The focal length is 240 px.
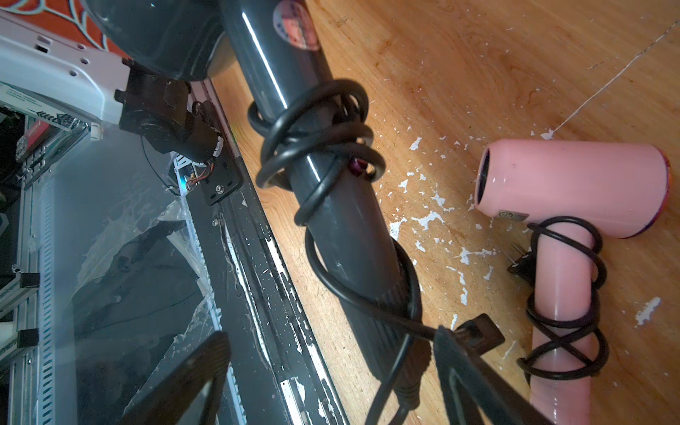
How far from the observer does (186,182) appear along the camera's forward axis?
42.7cm

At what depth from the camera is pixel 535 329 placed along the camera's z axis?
0.20 meters

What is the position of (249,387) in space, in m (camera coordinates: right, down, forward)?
(-0.104, 0.211, 0.299)

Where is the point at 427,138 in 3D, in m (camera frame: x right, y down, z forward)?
(0.124, -0.084, 0.311)

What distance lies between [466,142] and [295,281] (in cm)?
27.2

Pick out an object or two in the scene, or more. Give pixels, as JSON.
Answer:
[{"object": "black cord", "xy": [316, 147]}, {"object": "handle", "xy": [331, 206]}, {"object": "plug", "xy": [479, 333]}]

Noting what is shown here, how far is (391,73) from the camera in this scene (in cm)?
35.3

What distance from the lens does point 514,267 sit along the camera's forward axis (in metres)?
0.24

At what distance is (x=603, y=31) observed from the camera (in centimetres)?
27.7

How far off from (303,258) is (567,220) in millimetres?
270

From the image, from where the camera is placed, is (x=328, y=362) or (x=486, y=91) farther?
(x=486, y=91)

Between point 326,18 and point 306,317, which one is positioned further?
point 326,18

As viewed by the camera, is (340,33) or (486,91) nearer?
(486,91)

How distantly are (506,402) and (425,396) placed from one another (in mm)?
229

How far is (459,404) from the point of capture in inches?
3.18

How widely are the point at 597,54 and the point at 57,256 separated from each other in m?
0.93

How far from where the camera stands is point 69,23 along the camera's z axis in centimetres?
45.2

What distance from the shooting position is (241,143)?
41.2 centimetres
